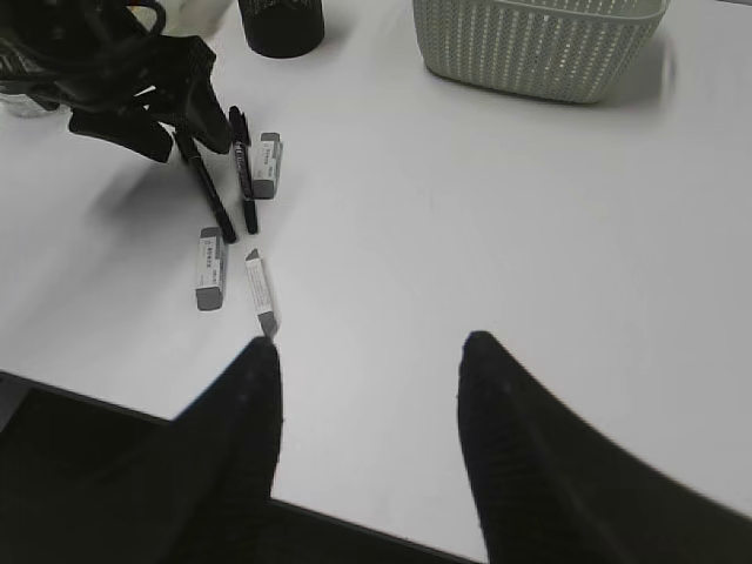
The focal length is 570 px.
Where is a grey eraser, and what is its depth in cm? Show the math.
Pixel: (213, 249)
Opposite edges: (197, 268), (225, 270)
Span in the image = √((225 - 197)² + (270 - 268)²) = 28 px
Physical span ≈ 1.8 cm
Distance = focal length × physical span / span in the image = 570 × 1.8 / 28 = 36.6 cm
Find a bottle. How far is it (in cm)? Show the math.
Pixel: (283, 28)
Opposite edges: (244, 29), (323, 29)
Span in the image = 323 - 244 = 79 px
Physical span ≈ 7.1 cm
Distance = focal length × physical span / span in the image = 570 × 7.1 / 79 = 51.2 cm
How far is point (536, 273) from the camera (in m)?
0.386
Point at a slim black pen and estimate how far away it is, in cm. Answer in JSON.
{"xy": [241, 138], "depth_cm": 45.8}
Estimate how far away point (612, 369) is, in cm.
34.6
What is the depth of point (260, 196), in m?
0.429
